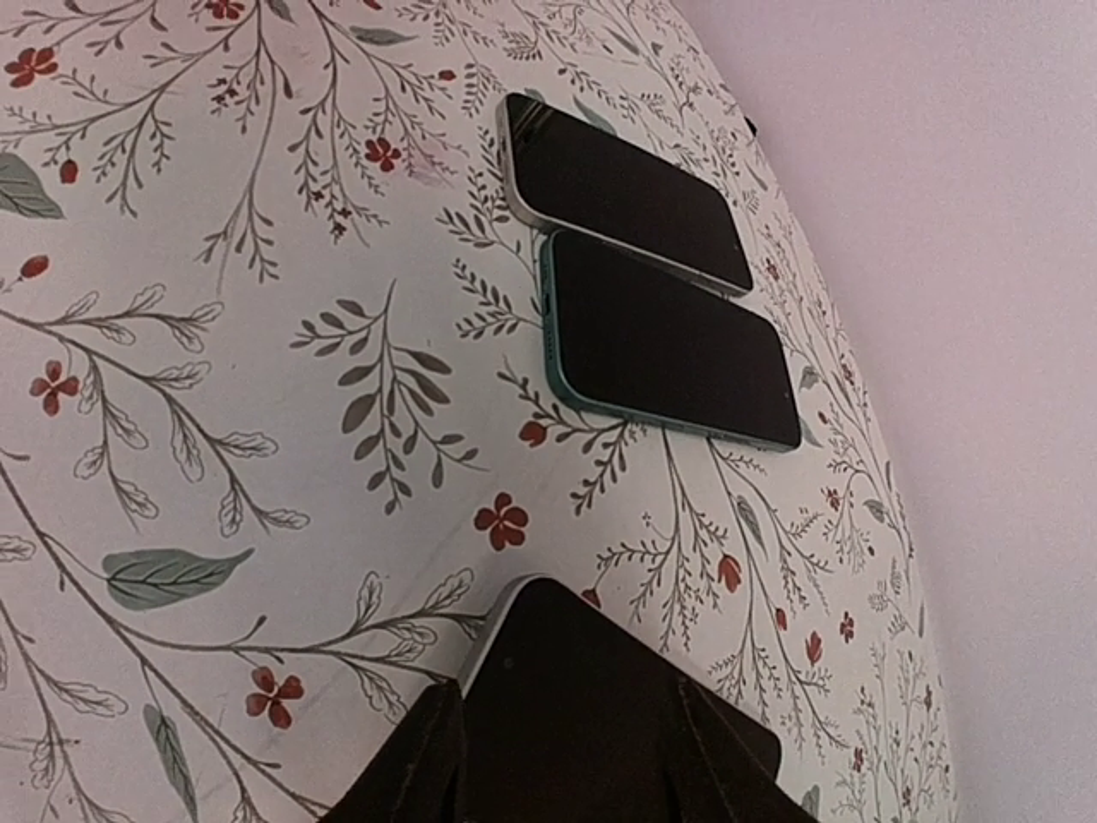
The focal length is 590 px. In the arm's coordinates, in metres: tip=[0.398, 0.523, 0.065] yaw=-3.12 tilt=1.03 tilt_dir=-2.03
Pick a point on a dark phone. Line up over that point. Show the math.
Dark phone: at (576, 175)
Going straight down, the gripper lands at: (425, 691)
Offset right in the picture ~ 0.047 m
Offset up in the picture ~ 0.190 m
Picture right, in the arm's axes = (cos(yaw), sin(yaw)) = (cos(-3.12), sin(-3.12)) = (-1.000, -0.022)
Picture up, in the arm's axes = (-sin(yaw), cos(yaw)) = (0.022, -1.000)
Move = offset right * picture right + offset up * picture up = 0.047 * (-1.000, -0.022) + 0.190 * (0.022, -1.000) = (-0.043, -0.191) m
Goal = tip + move = (0.398, 0.523) + (-0.043, -0.191) = (0.355, 0.332) m
Distance to move = sqrt((-0.043)**2 + (-0.191)**2) = 0.196 m
Already lined up (within 0.02 m)? 0.196 >= 0.02, so no
